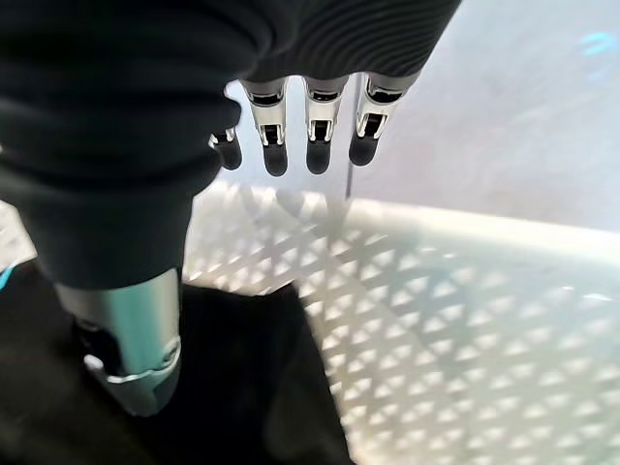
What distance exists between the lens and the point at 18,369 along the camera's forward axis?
116 millimetres

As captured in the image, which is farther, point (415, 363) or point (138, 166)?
point (415, 363)

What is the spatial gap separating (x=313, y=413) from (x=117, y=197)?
0.178 metres

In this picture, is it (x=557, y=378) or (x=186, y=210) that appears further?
(x=557, y=378)

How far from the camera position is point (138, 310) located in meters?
0.060

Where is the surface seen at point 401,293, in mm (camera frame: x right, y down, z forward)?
(65, 29, 188)

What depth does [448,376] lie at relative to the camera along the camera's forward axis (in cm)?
18.1

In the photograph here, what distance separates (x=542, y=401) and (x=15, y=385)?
24.8 cm

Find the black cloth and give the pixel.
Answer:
(232, 388)

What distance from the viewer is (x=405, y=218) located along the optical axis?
0.597 feet

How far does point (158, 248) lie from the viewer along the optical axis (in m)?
0.055

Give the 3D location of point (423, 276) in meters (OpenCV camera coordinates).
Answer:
(0.077, 0.018, 0.182)

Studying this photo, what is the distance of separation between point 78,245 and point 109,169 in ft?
0.048

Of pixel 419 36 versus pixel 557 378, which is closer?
pixel 419 36

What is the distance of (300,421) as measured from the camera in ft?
0.573

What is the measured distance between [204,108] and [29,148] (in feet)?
0.076

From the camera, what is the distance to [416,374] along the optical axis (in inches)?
7.34

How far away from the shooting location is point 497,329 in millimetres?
171
